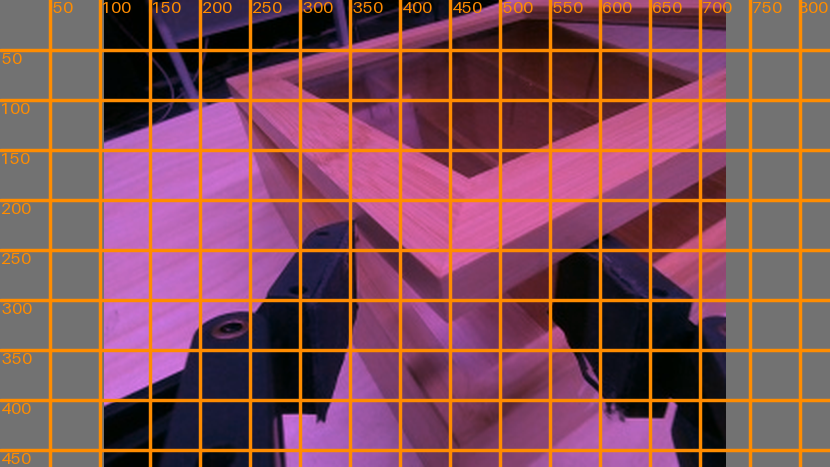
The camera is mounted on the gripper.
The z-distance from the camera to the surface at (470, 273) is 3.0 inches.
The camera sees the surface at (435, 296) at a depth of 3.1 inches.
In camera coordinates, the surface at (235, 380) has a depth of 2.2 inches.
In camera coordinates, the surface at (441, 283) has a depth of 2.9 inches.
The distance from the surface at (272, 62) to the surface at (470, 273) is 89.2 inches.
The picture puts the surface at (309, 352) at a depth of 2.8 inches.
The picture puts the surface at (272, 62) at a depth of 81.0 inches.
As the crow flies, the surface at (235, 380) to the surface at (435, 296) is 1.4 inches.
